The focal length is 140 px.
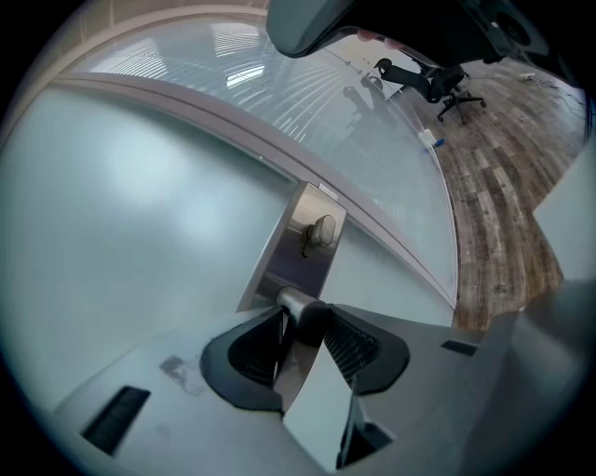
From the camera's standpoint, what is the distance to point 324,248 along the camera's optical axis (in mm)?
127

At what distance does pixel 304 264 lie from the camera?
0.404 feet

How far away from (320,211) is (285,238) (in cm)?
4.2

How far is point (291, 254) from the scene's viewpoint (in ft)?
0.397

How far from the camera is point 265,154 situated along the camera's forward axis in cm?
17.7

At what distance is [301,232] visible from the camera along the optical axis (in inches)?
4.89

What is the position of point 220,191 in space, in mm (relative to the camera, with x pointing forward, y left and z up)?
(177, 111, 63)

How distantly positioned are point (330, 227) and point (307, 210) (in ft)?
0.083

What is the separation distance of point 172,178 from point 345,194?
0.858 feet

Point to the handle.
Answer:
[296,302]

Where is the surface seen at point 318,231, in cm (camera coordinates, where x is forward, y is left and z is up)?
(12.3, -1.6, 0.4)

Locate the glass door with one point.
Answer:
(140, 231)

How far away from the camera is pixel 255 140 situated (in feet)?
0.569

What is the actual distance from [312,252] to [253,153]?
0.156 meters

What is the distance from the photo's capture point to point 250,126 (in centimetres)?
17.3

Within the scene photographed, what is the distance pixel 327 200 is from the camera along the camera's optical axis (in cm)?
13.2
